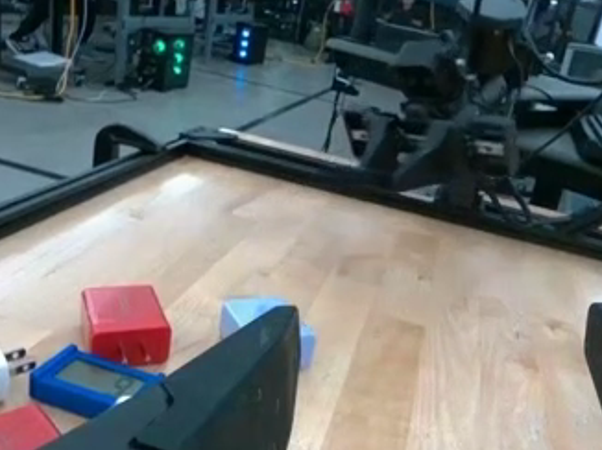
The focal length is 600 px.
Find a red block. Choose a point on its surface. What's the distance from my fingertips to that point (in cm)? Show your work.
Where the fingertips would meet: at (440, 325), depth ≈ 11.0 cm
Red block: at (124, 321), depth ≈ 36.6 cm
Ahead = object depth - fingertip depth = 36.6 - 11.0 = 25.6 cm
Right of the fingertips ≈ -17.0 cm
Down from the fingertips ≈ 4.3 cm
Distance = √(ahead² + right² + down²) = √(25.6² + (-17.0)² + 4.3²) = 31.0 cm
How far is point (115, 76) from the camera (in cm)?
432.5
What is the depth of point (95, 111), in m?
3.812
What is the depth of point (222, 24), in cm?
489.6
